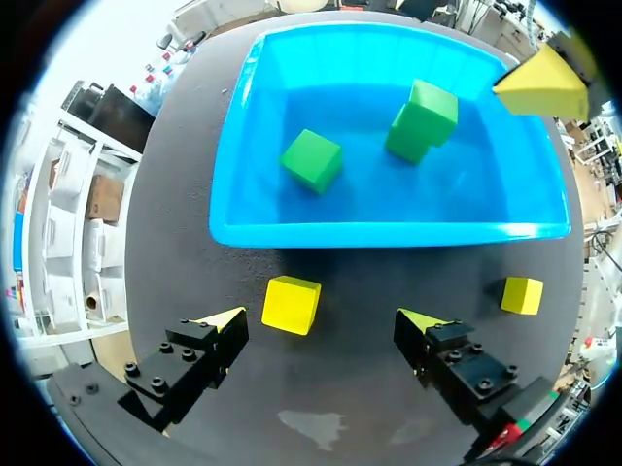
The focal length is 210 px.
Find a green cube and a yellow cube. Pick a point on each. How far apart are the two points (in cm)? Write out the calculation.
Green cube: at (402, 143), depth ≈ 12.4 cm
Yellow cube: at (290, 305), depth ≈ 11.7 cm
Offset across the image ≈ 13.1 cm
Depth offset = 12.4 - 11.7 = 0.7 cm
Distance = √(offset across the image² + depth offset²) = √(13.1² + 0.7²) = 13.1 cm
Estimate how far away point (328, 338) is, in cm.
14.0
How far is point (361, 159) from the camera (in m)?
0.147
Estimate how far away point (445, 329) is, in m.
0.066
